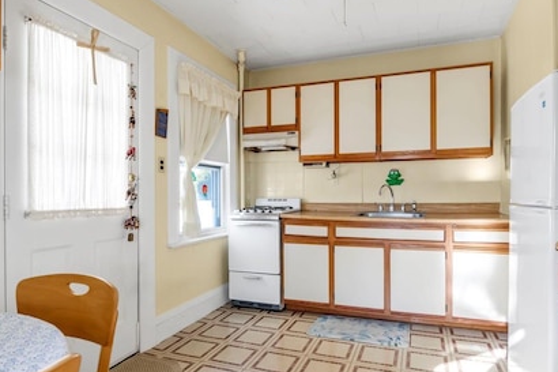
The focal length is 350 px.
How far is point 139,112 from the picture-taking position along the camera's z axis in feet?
8.22

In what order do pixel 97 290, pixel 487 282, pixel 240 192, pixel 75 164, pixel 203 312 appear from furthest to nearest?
pixel 240 192
pixel 203 312
pixel 487 282
pixel 75 164
pixel 97 290

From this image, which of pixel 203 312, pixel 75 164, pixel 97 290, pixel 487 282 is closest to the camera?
pixel 97 290

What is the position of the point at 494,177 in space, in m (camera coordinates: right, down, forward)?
(1.97, -0.07, 3.15)

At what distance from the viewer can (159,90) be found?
2.71 meters

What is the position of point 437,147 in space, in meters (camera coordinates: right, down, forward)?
(1.41, -0.33, 3.09)

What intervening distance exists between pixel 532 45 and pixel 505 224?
123 cm

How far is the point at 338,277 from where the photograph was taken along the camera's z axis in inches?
121

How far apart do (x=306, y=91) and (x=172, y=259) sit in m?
2.01

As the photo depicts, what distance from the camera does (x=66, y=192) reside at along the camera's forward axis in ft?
6.67

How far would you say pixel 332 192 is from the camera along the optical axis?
3727 millimetres

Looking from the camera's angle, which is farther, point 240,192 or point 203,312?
point 240,192

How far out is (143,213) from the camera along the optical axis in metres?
2.51

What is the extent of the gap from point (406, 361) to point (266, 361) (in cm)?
92

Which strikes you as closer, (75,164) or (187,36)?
(75,164)

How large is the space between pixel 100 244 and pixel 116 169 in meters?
0.48

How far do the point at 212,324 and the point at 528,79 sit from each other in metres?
2.98

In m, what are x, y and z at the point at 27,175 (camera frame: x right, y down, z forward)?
(-1.24, -0.05, 1.82)

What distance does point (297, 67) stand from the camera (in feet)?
12.9

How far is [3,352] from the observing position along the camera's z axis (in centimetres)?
89

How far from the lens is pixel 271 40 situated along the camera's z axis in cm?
333

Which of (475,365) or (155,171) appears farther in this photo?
(155,171)

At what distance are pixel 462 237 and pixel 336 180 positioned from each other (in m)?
1.38
